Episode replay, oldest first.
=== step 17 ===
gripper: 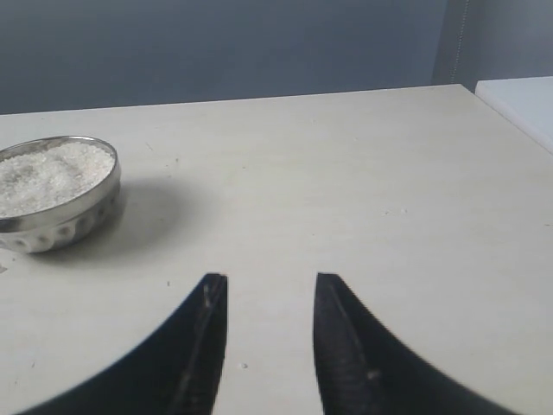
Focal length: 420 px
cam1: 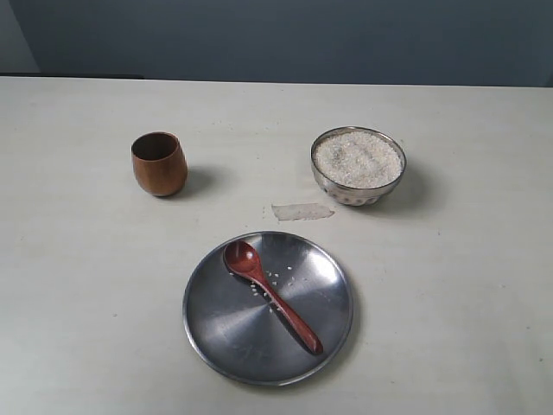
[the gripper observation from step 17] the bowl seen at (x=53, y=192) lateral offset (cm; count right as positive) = -19.2
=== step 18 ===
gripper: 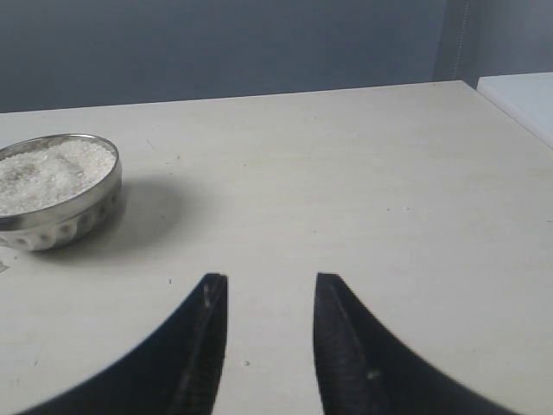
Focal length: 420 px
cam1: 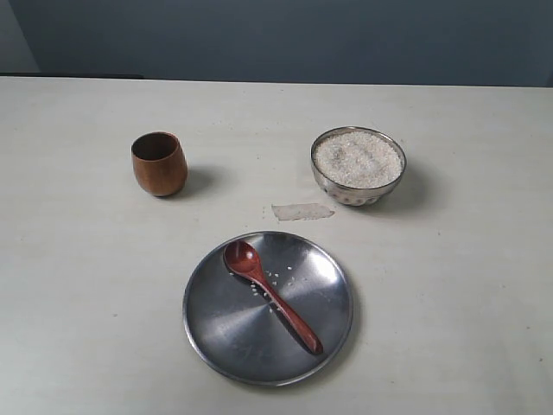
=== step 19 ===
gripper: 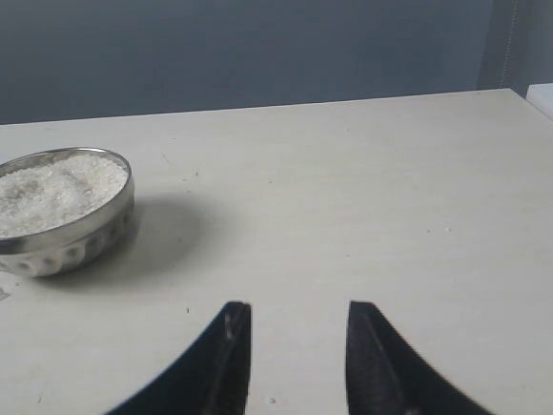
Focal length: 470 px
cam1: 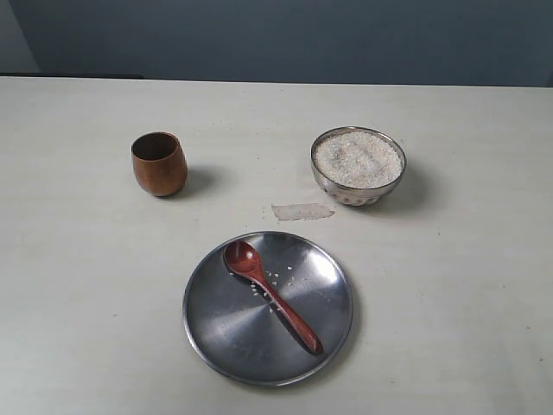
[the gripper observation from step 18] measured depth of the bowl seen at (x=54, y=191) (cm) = 37.5
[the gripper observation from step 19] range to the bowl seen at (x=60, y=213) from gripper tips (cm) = 31.7
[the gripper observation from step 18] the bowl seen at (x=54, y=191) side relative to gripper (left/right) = left
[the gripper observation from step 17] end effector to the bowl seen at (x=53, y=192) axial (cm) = 25.3
